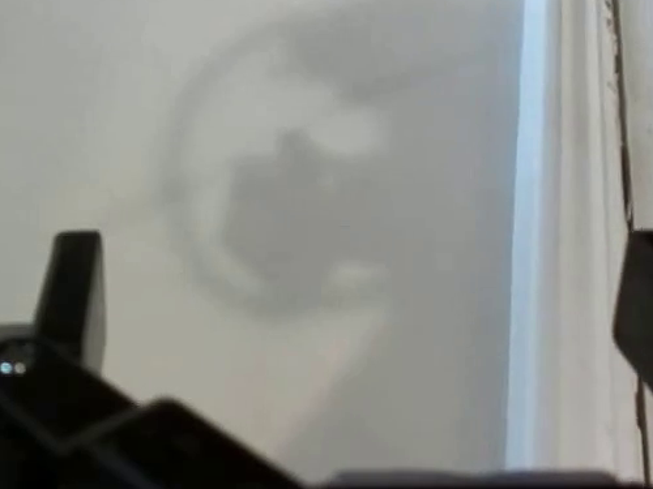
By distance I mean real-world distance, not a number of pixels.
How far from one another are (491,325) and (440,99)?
128 mm

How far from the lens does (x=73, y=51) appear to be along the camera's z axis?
395mm

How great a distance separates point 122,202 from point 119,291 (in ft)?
0.132

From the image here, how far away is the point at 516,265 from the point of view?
45.1 centimetres

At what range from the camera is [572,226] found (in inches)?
18.30

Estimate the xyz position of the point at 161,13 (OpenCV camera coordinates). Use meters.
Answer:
(-0.076, -0.107, 0.432)

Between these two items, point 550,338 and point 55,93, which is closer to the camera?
point 55,93

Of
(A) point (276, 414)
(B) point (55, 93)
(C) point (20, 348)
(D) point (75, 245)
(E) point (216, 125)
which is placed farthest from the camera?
(E) point (216, 125)

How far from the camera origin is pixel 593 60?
1.846 feet

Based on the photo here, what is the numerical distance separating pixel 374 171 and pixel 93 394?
0.340m

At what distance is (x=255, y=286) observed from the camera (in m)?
0.374

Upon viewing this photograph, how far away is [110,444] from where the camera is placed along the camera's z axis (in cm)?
9.2

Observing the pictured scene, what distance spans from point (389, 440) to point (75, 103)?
181 millimetres

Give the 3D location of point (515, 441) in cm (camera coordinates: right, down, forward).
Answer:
(7.0, 7.5, 38.8)

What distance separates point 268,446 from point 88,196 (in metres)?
0.115

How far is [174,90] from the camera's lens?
1.345ft

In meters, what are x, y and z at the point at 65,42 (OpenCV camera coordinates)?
(-0.111, -0.087, 0.395)

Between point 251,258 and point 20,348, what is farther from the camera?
point 251,258

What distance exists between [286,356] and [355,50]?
0.614 ft

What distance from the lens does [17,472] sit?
11.1 cm

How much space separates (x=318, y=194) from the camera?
0.417 meters

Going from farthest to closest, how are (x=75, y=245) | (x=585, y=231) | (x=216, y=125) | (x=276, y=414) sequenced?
(x=585, y=231) → (x=216, y=125) → (x=276, y=414) → (x=75, y=245)

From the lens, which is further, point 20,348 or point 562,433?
point 562,433
